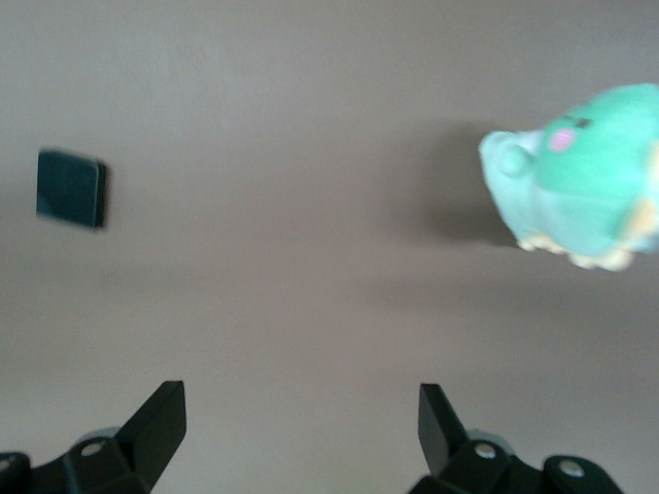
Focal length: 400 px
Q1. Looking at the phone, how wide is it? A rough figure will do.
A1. 3 in

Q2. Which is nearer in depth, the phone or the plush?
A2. The plush

